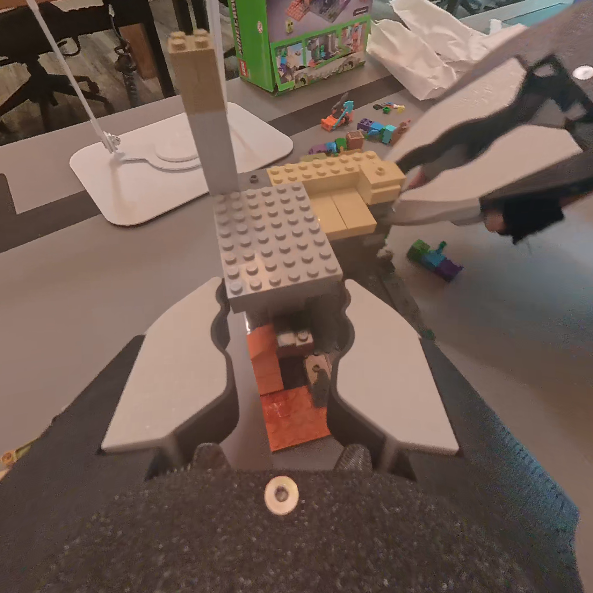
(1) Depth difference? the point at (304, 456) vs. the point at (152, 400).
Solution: Around 9.8 cm
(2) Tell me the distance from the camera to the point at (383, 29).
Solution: Around 49.0 cm
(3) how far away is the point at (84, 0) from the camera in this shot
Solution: Around 119.1 cm
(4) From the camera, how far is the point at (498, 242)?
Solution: Around 26.2 cm
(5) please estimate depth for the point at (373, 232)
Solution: Around 16.3 cm
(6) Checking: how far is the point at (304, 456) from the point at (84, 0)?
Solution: Around 192.6 cm
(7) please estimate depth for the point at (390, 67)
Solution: Around 43.1 cm
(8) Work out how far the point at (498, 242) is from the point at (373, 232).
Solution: Around 17.1 cm
